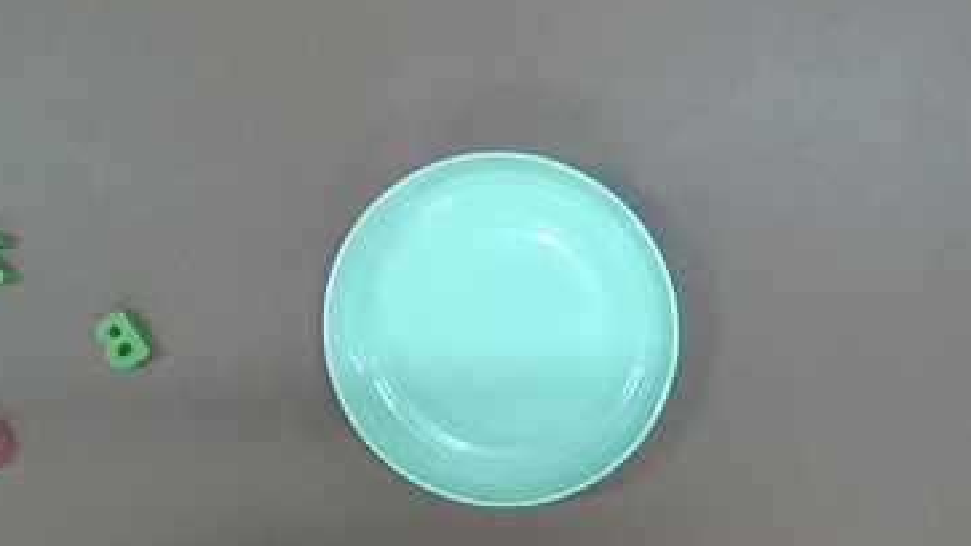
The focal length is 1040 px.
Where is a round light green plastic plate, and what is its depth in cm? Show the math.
Pixel: (501, 298)
Endpoints: (325, 329), (678, 329)
Size in the image = 678 - 325 = 353 px
Physical size ~ 19.7 cm
Depth = focal length * physical size / size in the image = 1040 * 19.7 / 353 = 58.0 cm
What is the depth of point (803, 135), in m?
0.577
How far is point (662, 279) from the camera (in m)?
0.569
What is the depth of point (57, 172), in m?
0.589
